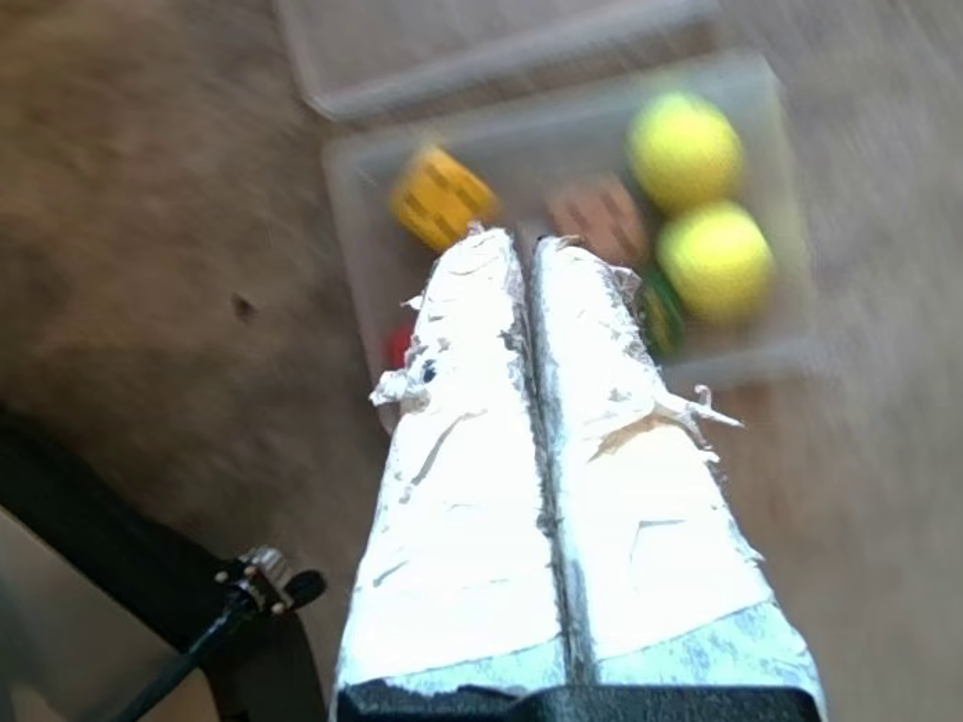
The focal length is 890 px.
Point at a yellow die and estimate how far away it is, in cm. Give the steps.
Location: (439, 198)
Edge pixels: (416, 233), (467, 170)
Size in pixels = √((467 - 416)² + (233 - 170)²) = 81 px
Actual size ≈ 5.1 cm
Depth = focal length · actual size / size in pixels = 890 · 5.1 / 81 = 56.0 cm
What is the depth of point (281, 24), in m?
0.593
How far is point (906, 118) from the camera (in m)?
0.600
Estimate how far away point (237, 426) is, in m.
0.619
